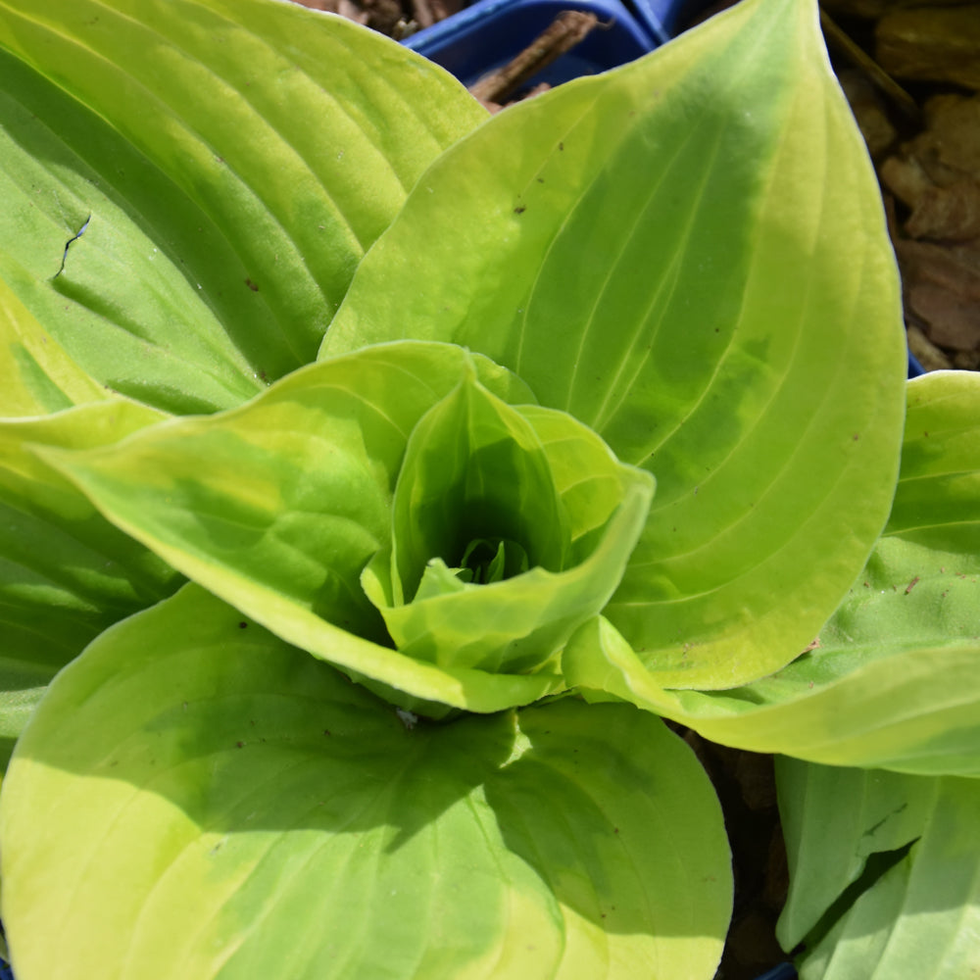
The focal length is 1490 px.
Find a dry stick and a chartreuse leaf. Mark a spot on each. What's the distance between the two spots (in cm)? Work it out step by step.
Dry stick: pixel (535, 56), depth ≈ 43.6 cm
Chartreuse leaf: pixel (301, 506), depth ≈ 26.4 cm
Gap in the image plane ≈ 13.8 cm
Depth gap = 43.6 - 26.4 = 17.2 cm
Straight-line distance = √(gap in the image plane² + depth gap²) = √(13.8² + 17.2²) = 22.1 cm
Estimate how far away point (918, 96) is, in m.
0.49
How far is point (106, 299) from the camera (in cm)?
30.4
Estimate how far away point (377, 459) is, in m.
0.28
